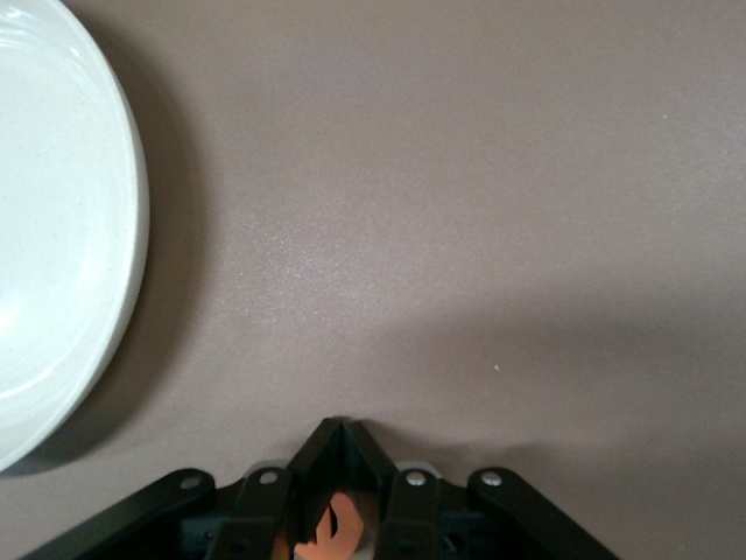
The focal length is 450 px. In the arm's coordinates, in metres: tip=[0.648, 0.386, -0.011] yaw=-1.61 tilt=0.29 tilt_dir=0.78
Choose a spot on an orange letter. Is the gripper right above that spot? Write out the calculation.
Orange letter: at (338, 525)
Going straight down, the gripper lands at: (346, 446)
Error right in the picture ≈ 0.018 m
Error up in the picture ≈ 0.004 m
Picture right, in the arm's axes = (cos(yaw), sin(yaw)) = (cos(-1.61), sin(-1.61)) = (-0.039, -0.999)
Picture up, in the arm's axes = (-sin(yaw), cos(yaw)) = (0.999, -0.039)
Move = error right * picture right + error up * picture up = 0.018 * (-0.039, -0.999) + 0.004 * (0.999, -0.039) = (0.003, -0.018) m
Goal = tip + move = (0.648, 0.386) + (0.003, -0.018) = (0.651, 0.368) m
Distance to move = sqrt(0.003^2 + (-0.018)^2) = 0.018 m
Lined up (within 0.02 m)? 0.018 < 0.02, so yes
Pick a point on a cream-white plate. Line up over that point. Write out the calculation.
Cream-white plate: at (57, 232)
Going straight down, the gripper lands at: (346, 446)
Error right in the picture ≈ -0.114 m
Error up in the picture ≈ 0.082 m
Picture right, in the arm's axes = (cos(yaw), sin(yaw)) = (cos(-1.61), sin(-1.61)) = (-0.039, -0.999)
Picture up, in the arm's axes = (-sin(yaw), cos(yaw)) = (0.999, -0.039)
Move = error right * picture right + error up * picture up = -0.114 * (-0.039, -0.999) + 0.082 * (0.999, -0.039) = (0.086, 0.111) m
Goal = tip + move = (0.648, 0.386) + (0.086, 0.111) = (0.734, 0.497) m
Distance to move = sqrt(0.086^2 + 0.111^2) = 0.140 m
Lined up to begin with (within 0.02 m)? 0.140 >= 0.02, so no
